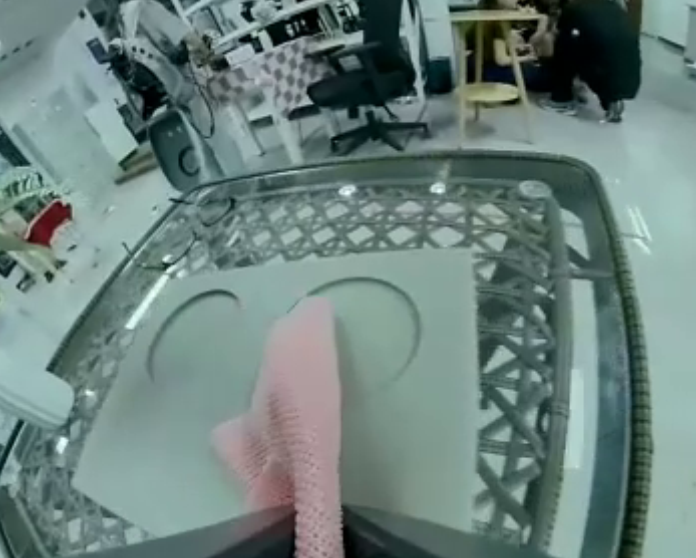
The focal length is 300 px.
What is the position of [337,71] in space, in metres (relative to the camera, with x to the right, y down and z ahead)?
(-0.047, -1.326, 1.838)

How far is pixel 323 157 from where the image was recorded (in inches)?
82.58

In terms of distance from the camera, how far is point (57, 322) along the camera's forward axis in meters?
1.858

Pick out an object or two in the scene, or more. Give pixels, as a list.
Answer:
- box (390, 372)
- pink cloth (299, 414)

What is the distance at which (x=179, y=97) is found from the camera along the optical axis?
1.383 m

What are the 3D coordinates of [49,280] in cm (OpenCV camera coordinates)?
(-338.1, -19.1, 261.5)

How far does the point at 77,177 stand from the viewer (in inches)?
145.05

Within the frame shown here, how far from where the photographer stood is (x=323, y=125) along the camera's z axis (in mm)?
2628

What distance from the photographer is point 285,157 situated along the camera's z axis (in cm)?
233.8

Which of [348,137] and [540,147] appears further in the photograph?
[348,137]

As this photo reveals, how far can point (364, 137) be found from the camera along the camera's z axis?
185.9 centimetres

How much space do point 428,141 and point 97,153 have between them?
4.972 metres

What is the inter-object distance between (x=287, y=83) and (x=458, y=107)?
51.98 inches

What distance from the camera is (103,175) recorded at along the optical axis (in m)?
4.059

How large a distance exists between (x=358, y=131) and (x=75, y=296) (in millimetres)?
2553

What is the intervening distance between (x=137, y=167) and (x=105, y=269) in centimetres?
283.8
